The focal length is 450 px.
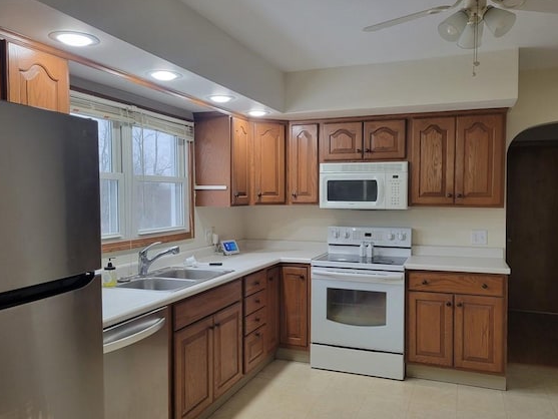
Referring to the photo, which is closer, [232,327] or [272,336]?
[232,327]

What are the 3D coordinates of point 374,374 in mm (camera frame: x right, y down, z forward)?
(739, 1280, 3488)

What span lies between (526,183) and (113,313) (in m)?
4.91

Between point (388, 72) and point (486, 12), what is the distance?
4.55 feet

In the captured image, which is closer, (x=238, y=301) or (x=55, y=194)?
(x=55, y=194)

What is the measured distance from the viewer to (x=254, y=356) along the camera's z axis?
3.38m

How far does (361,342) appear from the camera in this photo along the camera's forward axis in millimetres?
3543

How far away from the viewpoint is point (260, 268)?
345cm

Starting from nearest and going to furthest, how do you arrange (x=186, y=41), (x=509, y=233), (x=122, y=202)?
(x=186, y=41), (x=122, y=202), (x=509, y=233)

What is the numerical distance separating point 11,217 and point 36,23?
96 centimetres

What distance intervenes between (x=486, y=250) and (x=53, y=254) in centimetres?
343

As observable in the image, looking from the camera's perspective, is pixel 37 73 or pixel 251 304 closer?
pixel 37 73

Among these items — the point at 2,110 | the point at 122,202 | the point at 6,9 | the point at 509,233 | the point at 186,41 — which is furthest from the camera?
the point at 509,233

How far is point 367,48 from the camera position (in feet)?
10.5

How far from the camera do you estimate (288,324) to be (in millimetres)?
3819

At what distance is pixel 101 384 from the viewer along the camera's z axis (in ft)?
4.98

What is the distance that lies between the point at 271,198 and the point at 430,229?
55.6 inches

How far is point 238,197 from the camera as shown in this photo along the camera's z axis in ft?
12.5

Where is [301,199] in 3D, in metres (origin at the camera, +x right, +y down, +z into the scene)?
(0.20, -0.08, 4.06)

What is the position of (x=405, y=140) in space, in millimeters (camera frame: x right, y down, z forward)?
(1034, -561, 3716)

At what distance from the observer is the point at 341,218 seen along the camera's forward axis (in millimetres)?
4256

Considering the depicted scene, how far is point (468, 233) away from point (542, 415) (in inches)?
58.4

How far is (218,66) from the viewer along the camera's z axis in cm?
278
